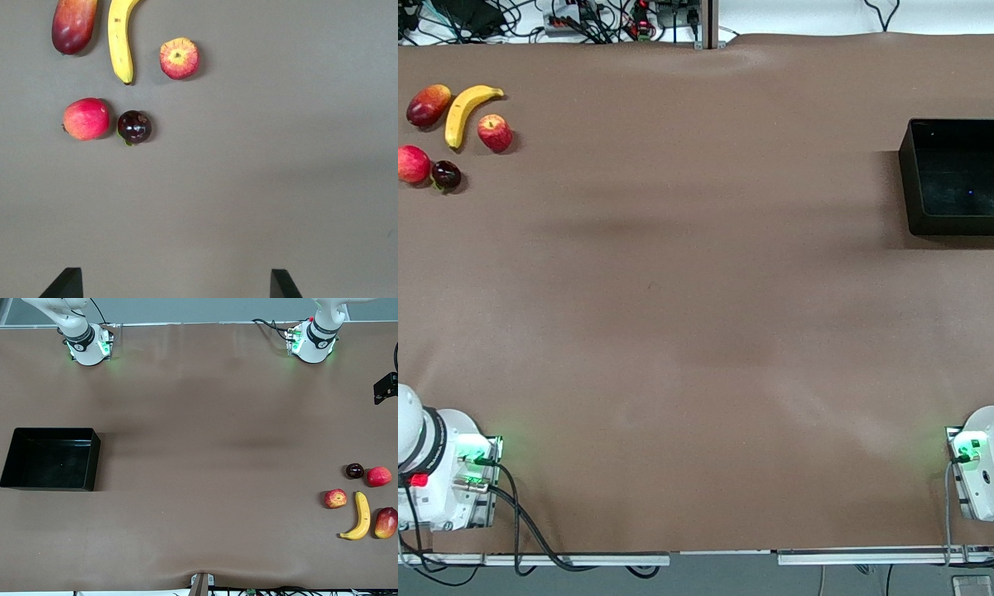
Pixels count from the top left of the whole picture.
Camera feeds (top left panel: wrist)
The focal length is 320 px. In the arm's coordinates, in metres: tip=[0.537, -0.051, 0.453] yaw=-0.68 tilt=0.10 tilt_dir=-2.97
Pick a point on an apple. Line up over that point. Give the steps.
Apple: at (178, 58)
Where the gripper would land: (206, 158)
Gap right in the picture ≈ -0.042 m
Gap up in the picture ≈ 0.177 m
Picture right, in the arm's axes = (cos(yaw), sin(yaw)) = (cos(-0.68), sin(-0.68)) = (0.778, -0.629)
Picture up, in the arm's axes = (-sin(yaw), cos(yaw)) = (0.629, 0.778)
Move = gap right * picture right + gap up * picture up = -0.042 * (0.778, -0.629) + 0.177 * (0.629, 0.778) = (0.079, 0.164) m
Target = tip + move = (0.537, -0.051) + (0.079, 0.164) = (0.616, 0.113) m
Length of the move = sqrt(0.079^2 + 0.164^2) = 0.182 m
Lined up before moving (within 0.02 m)? 0.182 >= 0.02, so no
